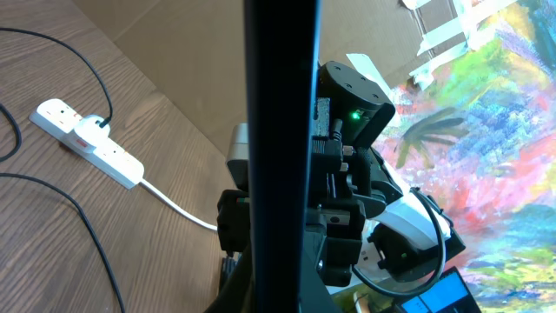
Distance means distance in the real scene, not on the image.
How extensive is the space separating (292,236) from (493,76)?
1144mm

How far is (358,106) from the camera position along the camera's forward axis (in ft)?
0.719

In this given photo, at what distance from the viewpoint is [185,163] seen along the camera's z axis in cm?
77.3

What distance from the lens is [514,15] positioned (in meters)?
0.818

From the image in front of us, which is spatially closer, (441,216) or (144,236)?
(441,216)

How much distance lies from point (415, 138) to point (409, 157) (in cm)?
8.4

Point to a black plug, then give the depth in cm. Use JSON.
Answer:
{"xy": [105, 121], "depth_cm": 51.2}

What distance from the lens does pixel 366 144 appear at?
0.859 feet

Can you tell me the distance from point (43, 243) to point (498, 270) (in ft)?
6.512

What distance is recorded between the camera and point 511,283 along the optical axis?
1617mm

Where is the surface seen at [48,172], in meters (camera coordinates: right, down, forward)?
(-0.364, 0.025, 0.441)

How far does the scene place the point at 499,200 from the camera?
4.060 feet

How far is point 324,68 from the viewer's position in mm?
227

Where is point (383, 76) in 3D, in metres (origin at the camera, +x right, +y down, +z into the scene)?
(0.332, -0.256, 0.892)

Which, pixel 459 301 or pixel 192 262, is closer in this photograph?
pixel 192 262

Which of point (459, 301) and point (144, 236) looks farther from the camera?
point (459, 301)

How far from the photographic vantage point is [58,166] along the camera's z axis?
461 millimetres

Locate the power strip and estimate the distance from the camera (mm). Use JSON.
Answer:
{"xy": [122, 163], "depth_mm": 544}

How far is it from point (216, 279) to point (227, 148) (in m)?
0.461
